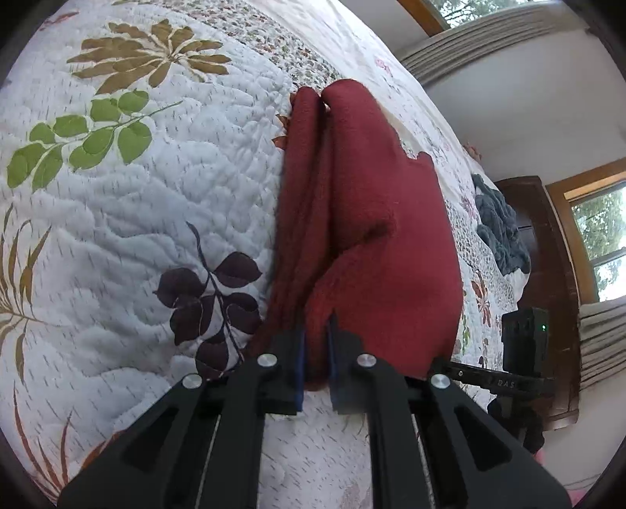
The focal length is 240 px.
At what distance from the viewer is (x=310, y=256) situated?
13.4 centimetres

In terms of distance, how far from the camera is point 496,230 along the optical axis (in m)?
0.886

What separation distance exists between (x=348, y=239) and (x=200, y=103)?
13.3 cm

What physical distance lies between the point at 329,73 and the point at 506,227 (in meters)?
1.135

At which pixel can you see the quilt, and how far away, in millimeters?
(129, 219), 84 millimeters

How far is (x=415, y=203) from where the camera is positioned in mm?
219

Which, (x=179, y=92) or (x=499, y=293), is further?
(x=499, y=293)

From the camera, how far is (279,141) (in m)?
0.168

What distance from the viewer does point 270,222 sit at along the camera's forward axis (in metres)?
0.143

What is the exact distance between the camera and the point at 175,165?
4.16 inches

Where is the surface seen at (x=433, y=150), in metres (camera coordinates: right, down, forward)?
(0.389, -0.349, 0.662)

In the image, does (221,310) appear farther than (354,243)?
No

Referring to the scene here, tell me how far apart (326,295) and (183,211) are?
0.272ft

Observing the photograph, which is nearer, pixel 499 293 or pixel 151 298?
pixel 151 298

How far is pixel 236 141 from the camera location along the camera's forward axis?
0.452 feet

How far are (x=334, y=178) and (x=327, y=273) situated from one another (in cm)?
6.6

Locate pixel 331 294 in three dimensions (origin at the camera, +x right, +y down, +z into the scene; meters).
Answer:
(0.008, 0.019, 0.122)

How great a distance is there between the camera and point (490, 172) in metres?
1.614
